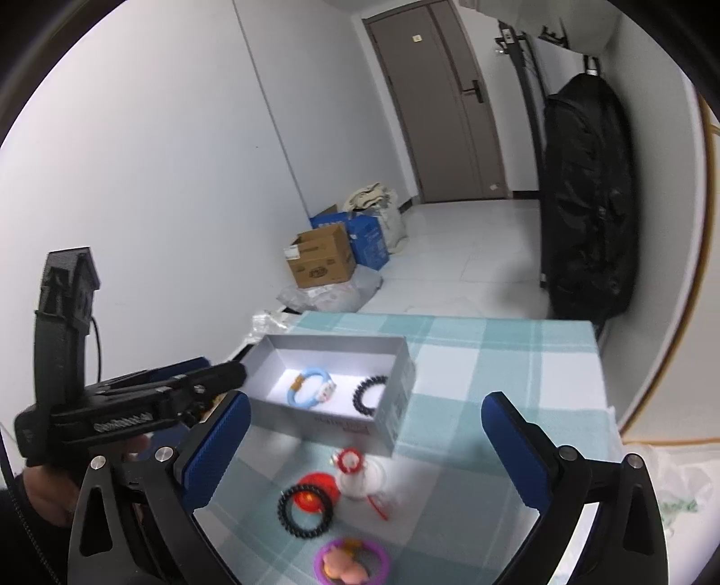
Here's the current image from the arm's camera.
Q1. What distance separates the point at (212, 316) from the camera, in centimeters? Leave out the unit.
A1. 99.6

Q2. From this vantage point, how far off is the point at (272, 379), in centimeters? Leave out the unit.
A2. 33.7

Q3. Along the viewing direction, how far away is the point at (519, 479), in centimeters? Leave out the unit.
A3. 6.6

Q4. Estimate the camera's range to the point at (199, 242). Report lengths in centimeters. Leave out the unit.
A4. 91.2

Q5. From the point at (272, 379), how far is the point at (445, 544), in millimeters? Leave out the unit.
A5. 277

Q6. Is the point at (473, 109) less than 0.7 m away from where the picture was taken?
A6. no

